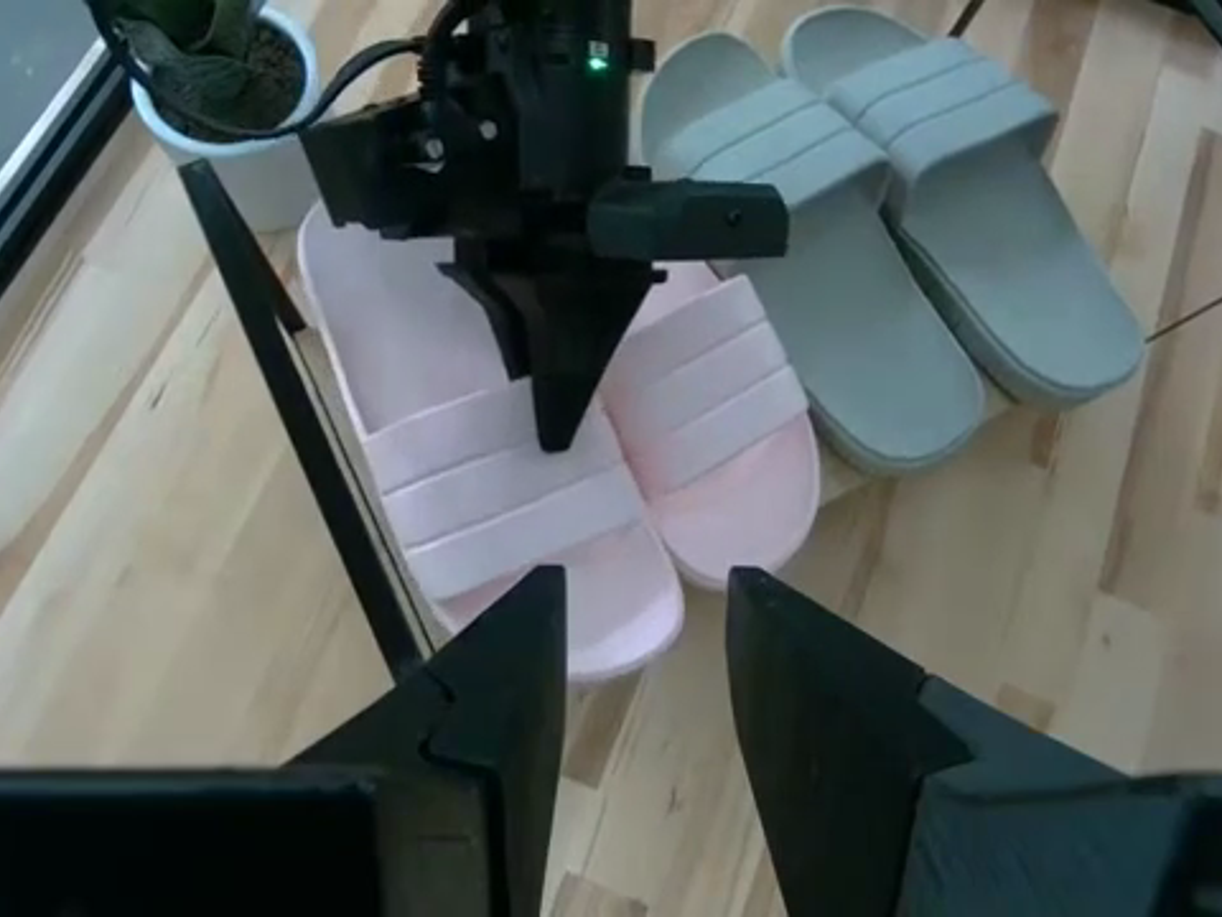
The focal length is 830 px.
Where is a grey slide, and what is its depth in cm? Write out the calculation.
Location: (1014, 278)
Edge pixels: (898, 240), (1044, 146)
Size in pixels = √((1044 - 898)² + (240 - 146)²) = 174 px
Actual size ≈ 9.5 cm
Depth = focal length × actual size / size in pixels = 830 × 9.5 / 174 = 45.3 cm
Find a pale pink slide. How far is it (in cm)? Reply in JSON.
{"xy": [701, 390], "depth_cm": 35.0}
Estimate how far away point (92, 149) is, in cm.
48.4
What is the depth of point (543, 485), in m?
0.309
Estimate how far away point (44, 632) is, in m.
0.418
